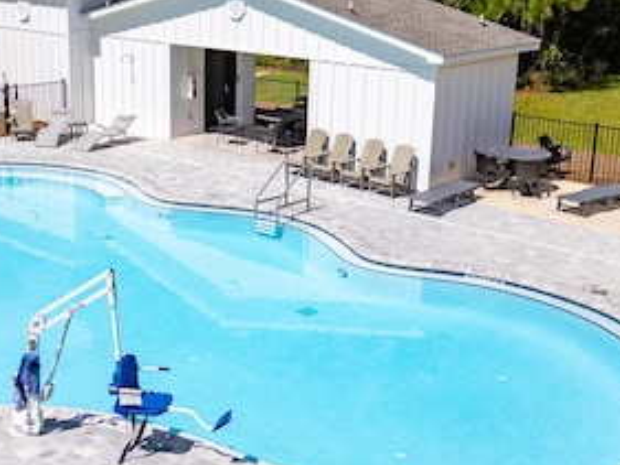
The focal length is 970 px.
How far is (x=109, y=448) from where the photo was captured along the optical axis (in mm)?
10343

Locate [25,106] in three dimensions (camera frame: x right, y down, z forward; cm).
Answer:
(-723, -319, 2397)

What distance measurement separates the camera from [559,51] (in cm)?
3751

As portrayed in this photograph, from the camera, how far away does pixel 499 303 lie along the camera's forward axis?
15.7 metres

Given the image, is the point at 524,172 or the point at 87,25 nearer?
the point at 524,172

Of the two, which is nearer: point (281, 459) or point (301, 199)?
point (281, 459)

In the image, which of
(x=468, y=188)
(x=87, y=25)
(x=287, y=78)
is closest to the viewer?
(x=468, y=188)

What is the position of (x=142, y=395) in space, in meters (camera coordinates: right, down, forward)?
(-1.80, 1.74, 10.28)

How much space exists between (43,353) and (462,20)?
525 inches

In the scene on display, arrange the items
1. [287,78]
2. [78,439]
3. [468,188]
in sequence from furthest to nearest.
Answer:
[287,78]
[468,188]
[78,439]

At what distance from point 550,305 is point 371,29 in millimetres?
7418

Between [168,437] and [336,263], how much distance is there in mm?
7141

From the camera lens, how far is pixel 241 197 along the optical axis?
20.1 meters

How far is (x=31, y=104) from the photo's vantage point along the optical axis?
80.8ft

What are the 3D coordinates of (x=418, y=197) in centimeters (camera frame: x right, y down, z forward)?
(208, -70, 1924)

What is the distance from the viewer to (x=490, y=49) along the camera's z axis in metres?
20.6

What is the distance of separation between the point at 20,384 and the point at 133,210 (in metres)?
10.1

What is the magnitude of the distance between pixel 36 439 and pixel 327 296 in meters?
6.84

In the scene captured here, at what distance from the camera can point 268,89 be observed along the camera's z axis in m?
32.9

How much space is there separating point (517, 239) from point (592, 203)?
10.00 ft

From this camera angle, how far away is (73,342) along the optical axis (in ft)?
47.3

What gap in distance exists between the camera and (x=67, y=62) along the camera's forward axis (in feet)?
82.7
